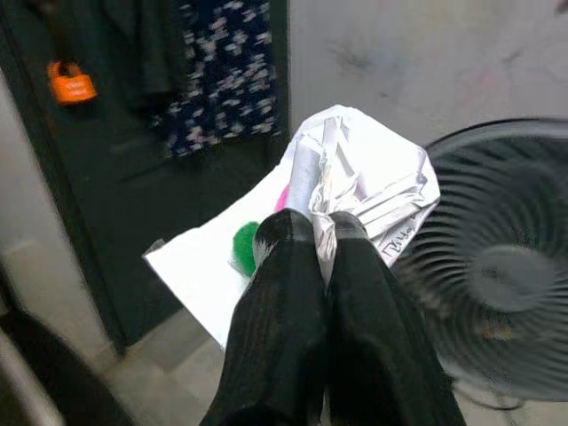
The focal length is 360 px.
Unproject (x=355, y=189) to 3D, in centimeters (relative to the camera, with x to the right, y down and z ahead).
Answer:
(2.3, -0.6, 11.7)

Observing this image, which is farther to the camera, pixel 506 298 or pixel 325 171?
pixel 506 298

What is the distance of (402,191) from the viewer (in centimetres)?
11.8

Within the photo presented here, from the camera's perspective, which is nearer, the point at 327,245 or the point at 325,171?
the point at 327,245

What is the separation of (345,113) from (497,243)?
0.783 ft

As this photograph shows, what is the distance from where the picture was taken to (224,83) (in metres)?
0.961

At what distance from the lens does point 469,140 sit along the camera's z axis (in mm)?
291

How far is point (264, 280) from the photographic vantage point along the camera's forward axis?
6.7 centimetres

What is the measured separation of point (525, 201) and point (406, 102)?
79.1cm

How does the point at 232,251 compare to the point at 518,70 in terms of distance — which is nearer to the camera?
the point at 232,251

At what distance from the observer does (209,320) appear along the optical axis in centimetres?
11.2

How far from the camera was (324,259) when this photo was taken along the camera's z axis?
76 mm

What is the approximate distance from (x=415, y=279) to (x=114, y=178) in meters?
0.739

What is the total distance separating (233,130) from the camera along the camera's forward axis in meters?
1.031

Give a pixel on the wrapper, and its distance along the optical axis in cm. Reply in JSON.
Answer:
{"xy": [355, 190], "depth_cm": 11.7}

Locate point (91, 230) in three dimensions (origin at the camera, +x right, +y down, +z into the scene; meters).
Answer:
(-0.452, 0.053, 0.849)

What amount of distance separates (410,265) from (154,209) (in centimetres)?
76.1

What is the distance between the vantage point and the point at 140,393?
2.954 feet
